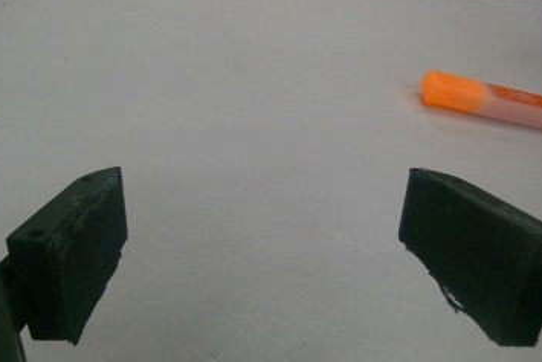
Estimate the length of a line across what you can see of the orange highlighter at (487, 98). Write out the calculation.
Actual span ≈ 2.4 cm
Edges: (484, 116), (490, 85)
Apparent span = √((490 − 484)² + (116 − 85)²) = 32 px
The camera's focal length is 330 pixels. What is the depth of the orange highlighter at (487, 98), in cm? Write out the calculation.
Depth = focal length × actual span ÷ apparent span = 330 × 2.4 ÷ 32 = 24.8 cm
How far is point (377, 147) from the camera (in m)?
0.210
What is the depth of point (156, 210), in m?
0.162
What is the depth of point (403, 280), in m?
0.150
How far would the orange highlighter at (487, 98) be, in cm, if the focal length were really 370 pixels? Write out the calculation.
Depth = focal length × actual span ÷ apparent span = 370 × 2.4 ÷ 32 = 27.8 cm
